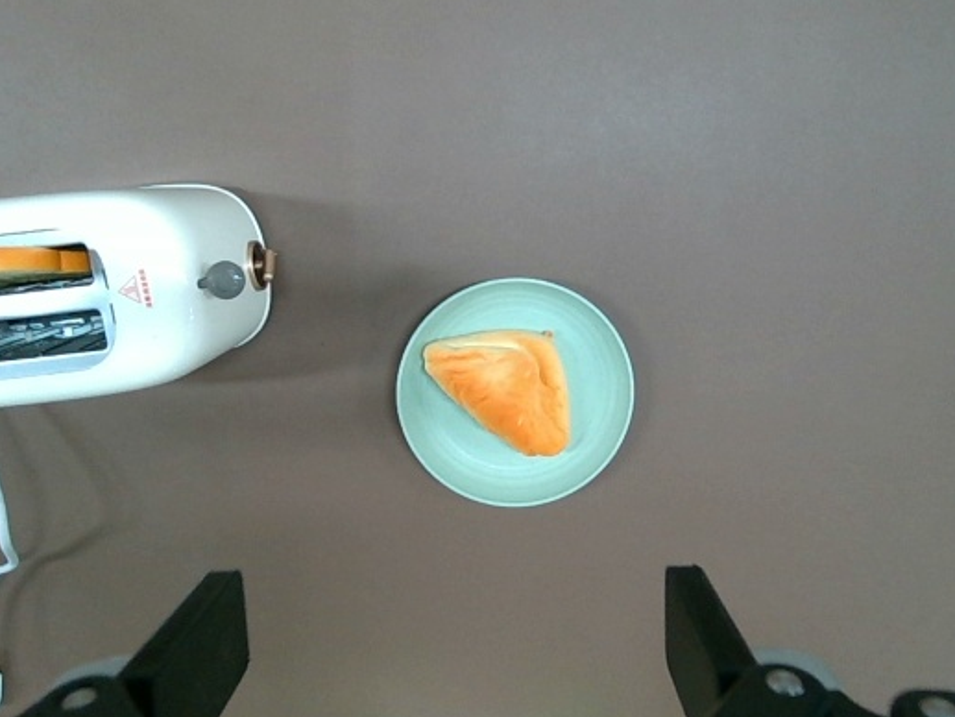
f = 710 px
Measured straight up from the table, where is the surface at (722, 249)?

Roughly 0.0 cm

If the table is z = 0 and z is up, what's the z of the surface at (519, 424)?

Roughly 3.8 cm

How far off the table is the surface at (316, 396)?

Roughly 0.0 cm

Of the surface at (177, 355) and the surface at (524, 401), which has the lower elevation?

The surface at (524, 401)

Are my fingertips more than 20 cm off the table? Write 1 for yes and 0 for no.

1

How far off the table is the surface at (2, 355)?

Roughly 14.6 cm

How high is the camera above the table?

Roughly 60.2 cm

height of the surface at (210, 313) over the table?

Roughly 13.9 cm

